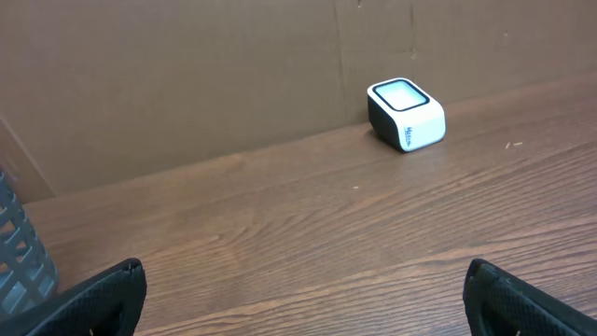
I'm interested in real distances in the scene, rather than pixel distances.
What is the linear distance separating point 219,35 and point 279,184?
0.292 metres

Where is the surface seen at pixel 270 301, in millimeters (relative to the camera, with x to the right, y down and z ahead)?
(-29, 130, 296)

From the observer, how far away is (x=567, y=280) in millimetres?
258

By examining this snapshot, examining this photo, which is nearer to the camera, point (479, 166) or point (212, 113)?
point (479, 166)

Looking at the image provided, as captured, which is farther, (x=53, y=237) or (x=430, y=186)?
(x=53, y=237)

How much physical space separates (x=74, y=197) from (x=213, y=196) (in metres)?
0.318

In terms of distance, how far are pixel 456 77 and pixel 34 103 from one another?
0.828m

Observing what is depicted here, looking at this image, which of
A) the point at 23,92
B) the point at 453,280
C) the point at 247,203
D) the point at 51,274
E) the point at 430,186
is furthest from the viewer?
the point at 23,92

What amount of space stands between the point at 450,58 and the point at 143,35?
1.916 feet

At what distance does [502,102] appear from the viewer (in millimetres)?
598

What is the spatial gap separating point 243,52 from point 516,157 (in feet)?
1.561

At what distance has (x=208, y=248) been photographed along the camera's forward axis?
0.383 meters

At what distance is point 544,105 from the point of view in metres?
0.551

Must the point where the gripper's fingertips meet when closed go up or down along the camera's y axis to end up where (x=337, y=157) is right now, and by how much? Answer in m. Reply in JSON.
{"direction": "up", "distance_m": 0.054}

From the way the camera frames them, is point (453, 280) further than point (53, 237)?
No

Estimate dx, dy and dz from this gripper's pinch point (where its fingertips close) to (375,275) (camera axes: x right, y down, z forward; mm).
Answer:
(76, 72, 205)

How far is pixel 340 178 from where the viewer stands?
0.468 meters

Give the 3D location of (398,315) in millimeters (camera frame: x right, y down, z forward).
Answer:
(85, 126, 260)

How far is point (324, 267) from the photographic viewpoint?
32.2 centimetres

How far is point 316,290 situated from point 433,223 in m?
0.156

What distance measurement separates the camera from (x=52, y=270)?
304mm

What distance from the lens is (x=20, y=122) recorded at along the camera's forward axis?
0.572 meters

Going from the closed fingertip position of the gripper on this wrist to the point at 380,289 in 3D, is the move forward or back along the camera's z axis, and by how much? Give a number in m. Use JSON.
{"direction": "forward", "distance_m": 0.189}

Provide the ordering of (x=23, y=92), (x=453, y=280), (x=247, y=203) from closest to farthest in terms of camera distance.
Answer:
1. (x=453, y=280)
2. (x=247, y=203)
3. (x=23, y=92)

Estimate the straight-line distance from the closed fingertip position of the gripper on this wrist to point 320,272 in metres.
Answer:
0.234

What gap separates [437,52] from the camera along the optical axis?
60.0 centimetres

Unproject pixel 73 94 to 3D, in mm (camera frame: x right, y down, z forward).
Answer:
(-423, -139, 559)
